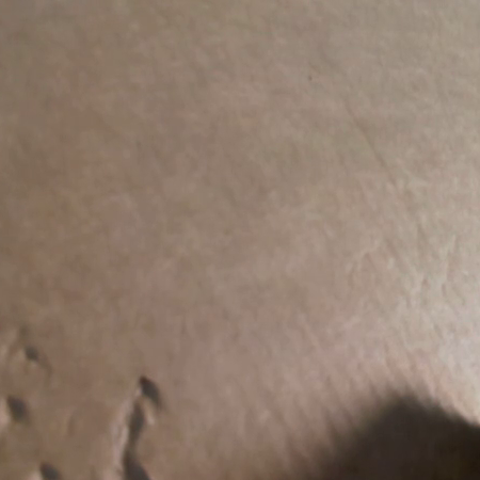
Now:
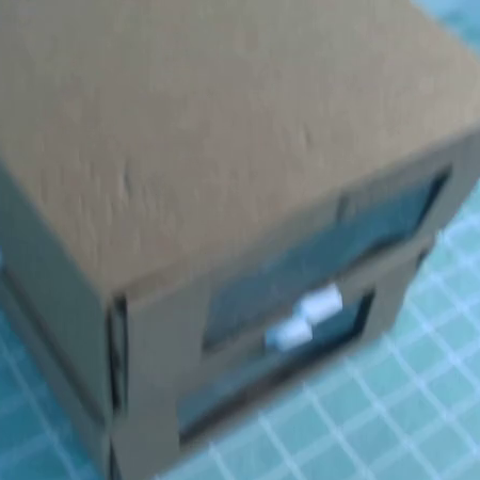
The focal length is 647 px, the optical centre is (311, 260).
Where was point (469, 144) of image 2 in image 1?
out of view
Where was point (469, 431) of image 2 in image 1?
out of view
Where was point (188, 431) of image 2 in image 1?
out of view
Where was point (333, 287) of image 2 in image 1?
out of view
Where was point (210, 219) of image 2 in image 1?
out of view
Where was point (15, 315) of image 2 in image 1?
out of view
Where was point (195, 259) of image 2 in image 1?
out of view
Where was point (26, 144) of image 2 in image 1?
out of view
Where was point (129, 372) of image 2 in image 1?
out of view
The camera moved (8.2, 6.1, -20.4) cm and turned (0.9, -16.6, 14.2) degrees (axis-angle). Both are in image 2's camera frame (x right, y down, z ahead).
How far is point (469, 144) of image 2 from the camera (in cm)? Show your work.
Match in image 1: out of view, so can't triangulate
Estimated depth ≈ 36.0 cm
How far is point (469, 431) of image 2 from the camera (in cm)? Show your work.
Match in image 1: out of view, so can't triangulate
Estimated depth ≈ 53.9 cm
